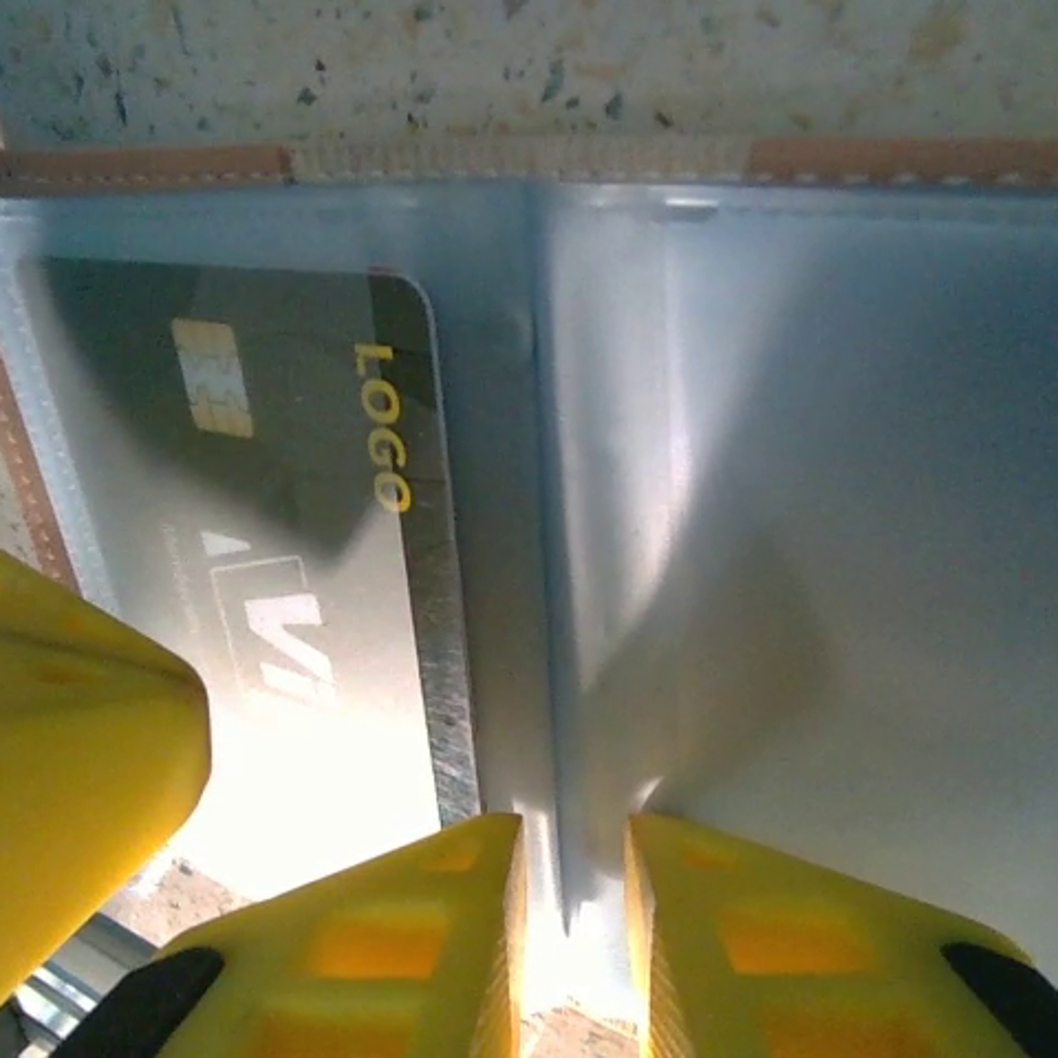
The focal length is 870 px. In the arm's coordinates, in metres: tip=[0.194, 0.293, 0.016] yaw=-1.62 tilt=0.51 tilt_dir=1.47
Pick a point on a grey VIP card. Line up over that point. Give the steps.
Grey VIP card: pixel (247, 413)
Spot straight below the gripper: (594, 832)
Gap right in the image ≈ -0.039 m
Gap up in the image ≈ 0.044 m
Image right, in the arm's axes = (cos(yaw), sin(yaw)) = (cos(-1.62), sin(-1.62)) = (-0.049, -0.999)
Image up, in the arm's axes = (-sin(yaw), cos(yaw)) = (0.999, -0.049)
Move = gap right * image right + gap up * image up = -0.039 * (-0.049, -0.999) + 0.044 * (0.999, -0.049) = (0.046, 0.037) m
Goal = tip + move = (0.194, 0.293) + (0.046, 0.037) = (0.240, 0.330) m
Distance to move = sqrt(0.046^2 + 0.037^2) = 0.059 m
Lined up before the move (within 0.02 m)? 0.059 >= 0.02, so no
